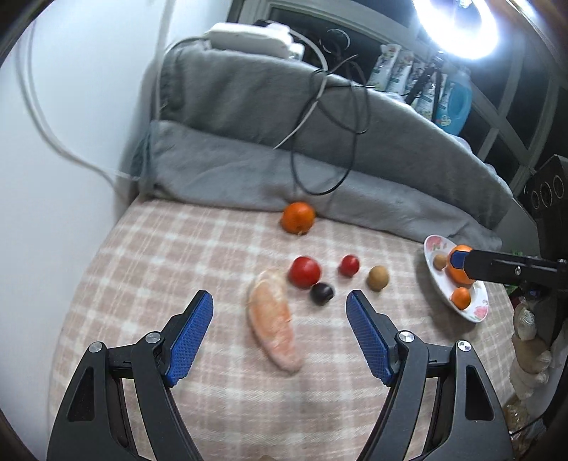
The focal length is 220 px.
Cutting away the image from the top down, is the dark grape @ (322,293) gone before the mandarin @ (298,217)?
No
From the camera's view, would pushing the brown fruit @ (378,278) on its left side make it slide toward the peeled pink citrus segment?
No
